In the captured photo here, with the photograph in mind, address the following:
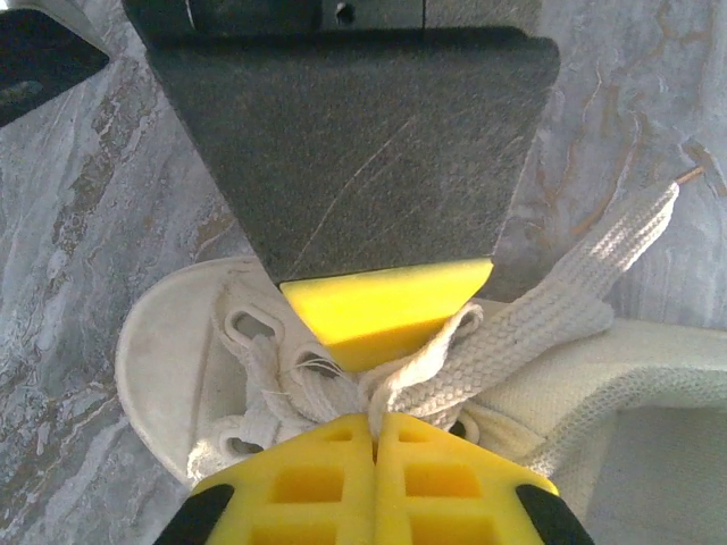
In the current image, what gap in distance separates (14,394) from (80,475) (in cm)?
6.6

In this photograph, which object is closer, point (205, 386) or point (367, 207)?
point (367, 207)

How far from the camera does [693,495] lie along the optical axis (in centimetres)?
13.5

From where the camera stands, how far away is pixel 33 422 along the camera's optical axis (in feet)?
0.76

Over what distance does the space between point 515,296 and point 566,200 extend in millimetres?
42

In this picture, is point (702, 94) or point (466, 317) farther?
point (702, 94)

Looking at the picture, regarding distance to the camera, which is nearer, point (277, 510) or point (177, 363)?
point (277, 510)

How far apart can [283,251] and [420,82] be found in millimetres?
30

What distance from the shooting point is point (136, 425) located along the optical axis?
0.501 ft

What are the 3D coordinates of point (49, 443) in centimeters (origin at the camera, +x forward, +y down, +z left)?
(22.6, 8.7, 16.4)

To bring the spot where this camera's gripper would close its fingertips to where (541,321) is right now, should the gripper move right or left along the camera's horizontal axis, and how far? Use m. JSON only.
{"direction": "right", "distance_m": 0.042}

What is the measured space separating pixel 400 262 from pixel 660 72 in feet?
0.53

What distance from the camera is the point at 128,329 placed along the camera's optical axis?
0.516 ft

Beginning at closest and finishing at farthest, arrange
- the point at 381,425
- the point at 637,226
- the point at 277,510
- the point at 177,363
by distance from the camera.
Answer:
the point at 277,510 → the point at 381,425 → the point at 637,226 → the point at 177,363

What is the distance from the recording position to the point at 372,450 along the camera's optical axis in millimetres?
74

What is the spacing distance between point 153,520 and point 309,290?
190mm

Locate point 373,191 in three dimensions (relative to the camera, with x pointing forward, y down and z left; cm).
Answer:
(6.3, -1.1, -0.1)

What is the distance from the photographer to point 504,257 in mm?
173

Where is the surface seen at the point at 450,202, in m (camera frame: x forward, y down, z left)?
(0.066, -0.010, -0.012)

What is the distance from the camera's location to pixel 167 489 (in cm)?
19.9

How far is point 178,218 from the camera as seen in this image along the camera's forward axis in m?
0.23

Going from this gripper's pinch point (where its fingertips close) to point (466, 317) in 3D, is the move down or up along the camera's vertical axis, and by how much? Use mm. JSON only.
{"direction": "up", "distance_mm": 24}

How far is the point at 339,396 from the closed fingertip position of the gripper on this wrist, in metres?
0.02

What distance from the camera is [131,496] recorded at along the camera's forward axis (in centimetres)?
20.5

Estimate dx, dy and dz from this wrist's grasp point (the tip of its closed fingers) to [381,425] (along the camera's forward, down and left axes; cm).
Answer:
(-1.1, -0.7, -0.1)

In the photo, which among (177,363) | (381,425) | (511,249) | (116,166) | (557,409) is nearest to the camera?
(381,425)
